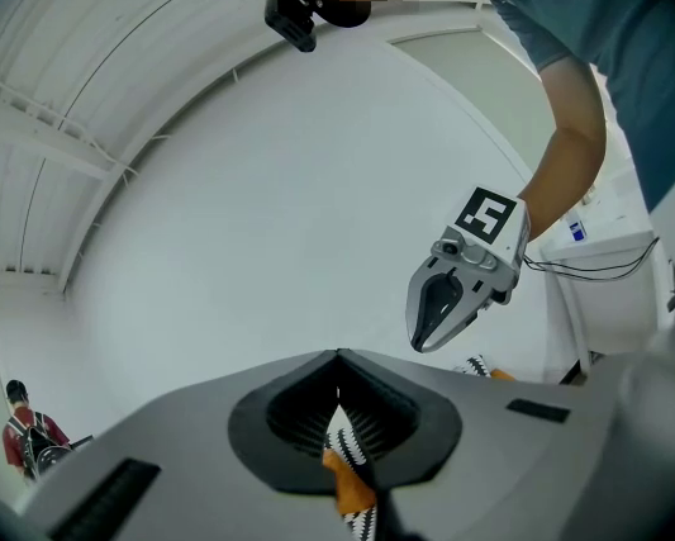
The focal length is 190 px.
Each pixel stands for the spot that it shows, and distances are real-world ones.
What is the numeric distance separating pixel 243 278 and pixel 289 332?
296mm

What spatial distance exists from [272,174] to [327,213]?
315 mm

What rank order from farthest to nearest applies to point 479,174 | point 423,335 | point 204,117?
1. point 204,117
2. point 479,174
3. point 423,335

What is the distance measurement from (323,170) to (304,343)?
703 mm

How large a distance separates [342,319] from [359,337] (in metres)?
0.092

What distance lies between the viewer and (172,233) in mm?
816

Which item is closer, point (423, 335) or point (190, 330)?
point (423, 335)

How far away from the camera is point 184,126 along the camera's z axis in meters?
0.821

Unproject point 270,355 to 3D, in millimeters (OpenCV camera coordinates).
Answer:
(-277, 361, 750)

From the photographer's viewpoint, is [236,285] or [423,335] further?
[236,285]

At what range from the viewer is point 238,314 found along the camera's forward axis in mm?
761

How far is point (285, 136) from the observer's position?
2.408ft

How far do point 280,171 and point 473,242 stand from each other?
0.779 metres

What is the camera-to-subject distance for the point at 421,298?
243 millimetres

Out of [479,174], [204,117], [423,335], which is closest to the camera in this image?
[423,335]

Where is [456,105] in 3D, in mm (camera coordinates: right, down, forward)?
(576, -760, 629)

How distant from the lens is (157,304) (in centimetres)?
84.0

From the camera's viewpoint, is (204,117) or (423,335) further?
(204,117)

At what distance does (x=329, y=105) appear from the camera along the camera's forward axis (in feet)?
2.323

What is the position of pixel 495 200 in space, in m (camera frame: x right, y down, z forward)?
(0.190, -0.079, 0.182)

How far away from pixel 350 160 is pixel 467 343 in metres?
0.859

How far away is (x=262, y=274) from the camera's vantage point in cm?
74.5

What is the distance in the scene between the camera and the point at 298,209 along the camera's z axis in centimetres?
72.5
